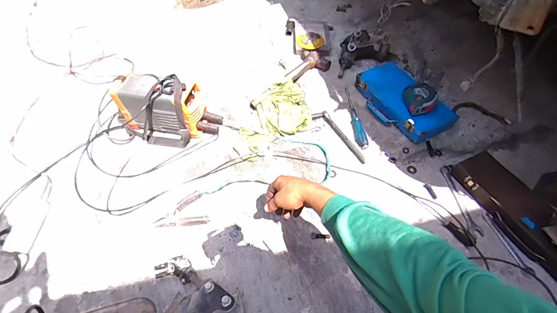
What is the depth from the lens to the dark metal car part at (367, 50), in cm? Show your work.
Edge pixels: (337, 77), (397, 55)
Real span across the line of sight ≈ 23.2 cm
Apparent span = √((397 - 337)² + (77 - 55)²) = 64 px
Focal length ≈ 280 px
Distance = focal length × real span / apparent span = 280 × 23.2 / 64 = 101.5 cm
